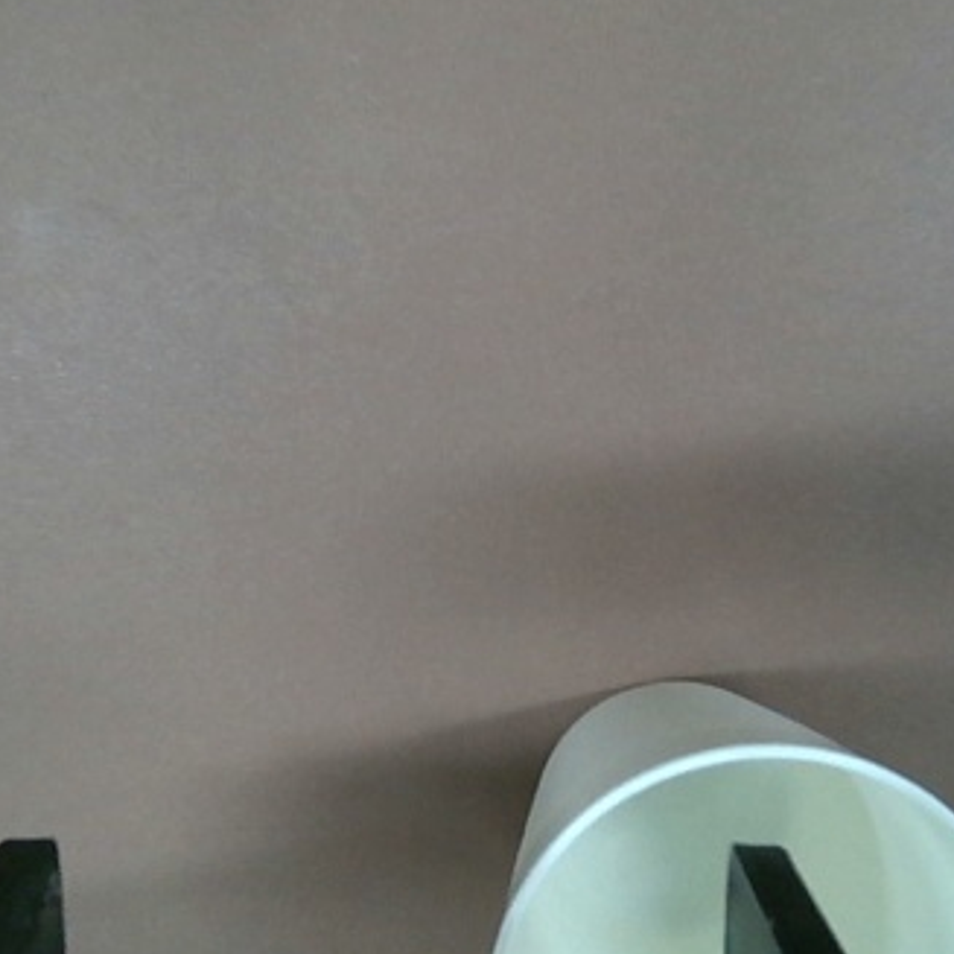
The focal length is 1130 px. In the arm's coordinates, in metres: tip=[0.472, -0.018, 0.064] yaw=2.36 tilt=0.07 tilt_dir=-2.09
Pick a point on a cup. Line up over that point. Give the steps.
Cup: pixel (660, 824)
Spot straight below the gripper: (423, 769)
Gap right in the picture ~ 0.050 m
Gap up in the picture ~ -0.012 m
Picture right, in the arm's axes = (cos(yaw), sin(yaw)) = (cos(2.36), sin(2.36)) = (-0.710, 0.704)
Picture up, in the arm's axes = (-sin(yaw), cos(yaw)) = (-0.704, -0.710)
Move = gap right * picture right + gap up * picture up = 0.050 * (-0.710, 0.704) + (-0.012) * (-0.704, -0.710) = (-0.027, 0.044) m
Target = tip + move = (0.472, -0.018) + (-0.027, 0.044) = (0.445, 0.026) m
Distance to move = sqrt((-0.027)**2 + 0.044**2) = 0.052 m
Lined up before the move (within 0.02 m)? 0.052 >= 0.02, so no
